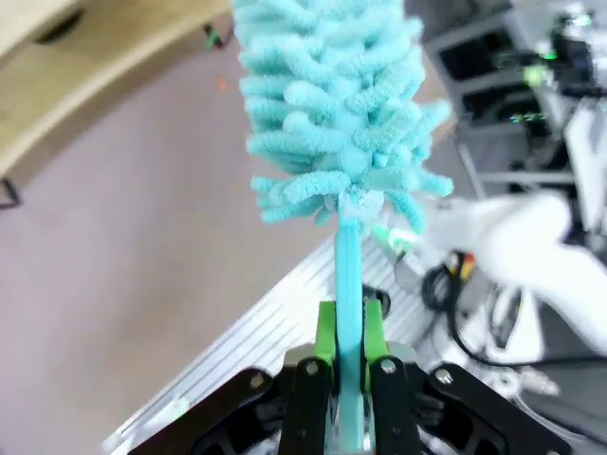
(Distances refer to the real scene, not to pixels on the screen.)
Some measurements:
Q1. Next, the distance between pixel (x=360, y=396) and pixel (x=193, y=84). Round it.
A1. Approx. 20 inches.

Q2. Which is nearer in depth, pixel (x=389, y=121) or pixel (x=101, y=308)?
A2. Pixel (x=389, y=121).

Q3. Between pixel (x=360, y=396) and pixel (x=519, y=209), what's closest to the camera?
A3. Pixel (x=360, y=396).

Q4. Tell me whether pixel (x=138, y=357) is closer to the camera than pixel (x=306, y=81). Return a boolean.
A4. False

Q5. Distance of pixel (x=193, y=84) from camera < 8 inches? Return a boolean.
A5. False

